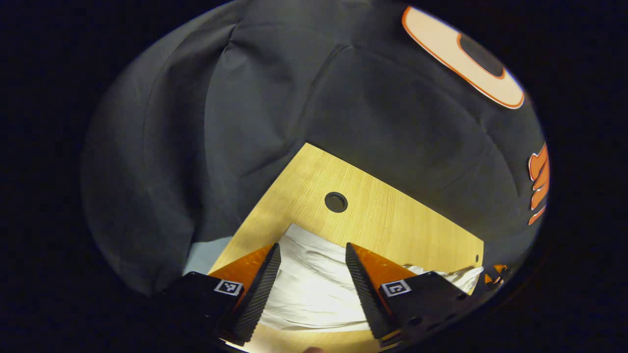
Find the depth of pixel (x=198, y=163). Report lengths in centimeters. Pixel (x=198, y=163) lies at roughly 29.8 centimeters from the camera.
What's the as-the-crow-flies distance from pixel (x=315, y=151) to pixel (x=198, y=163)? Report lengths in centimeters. The segment joining pixel (x=315, y=151) and pixel (x=198, y=163) has a length of 29.9 centimeters.
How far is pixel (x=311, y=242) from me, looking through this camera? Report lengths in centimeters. Looking through the camera, pixel (x=311, y=242) is about 25.0 centimeters away.
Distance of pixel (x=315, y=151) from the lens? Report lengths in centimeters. The distance between the lens and pixel (x=315, y=151) is 40.1 centimeters.
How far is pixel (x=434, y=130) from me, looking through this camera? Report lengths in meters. Relative to the camera, pixel (x=434, y=130) sits at a depth of 0.231 meters.
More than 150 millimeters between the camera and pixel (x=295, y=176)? Yes.
